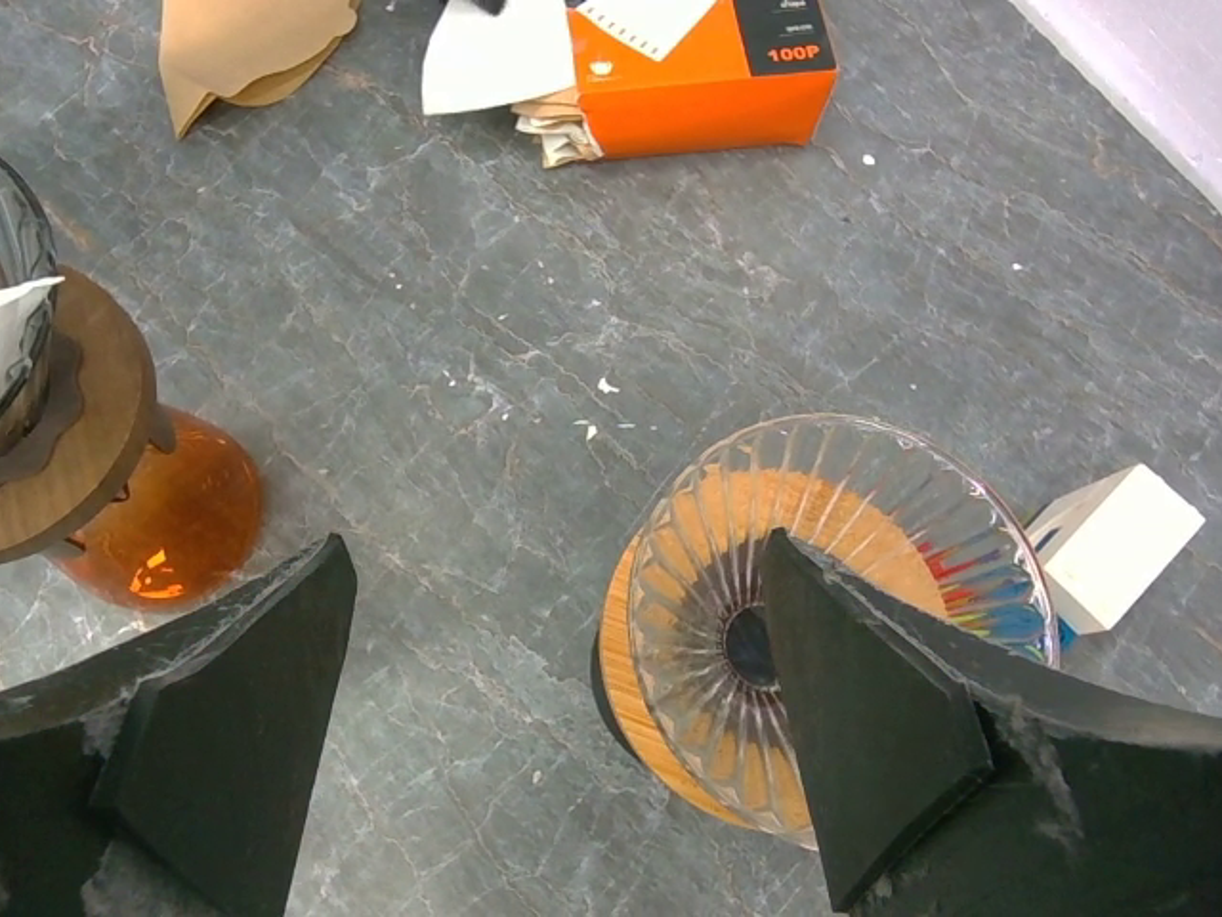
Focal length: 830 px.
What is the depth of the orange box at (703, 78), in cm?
41.3
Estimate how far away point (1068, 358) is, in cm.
42.4
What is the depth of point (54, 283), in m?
0.177
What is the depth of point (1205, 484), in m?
0.406
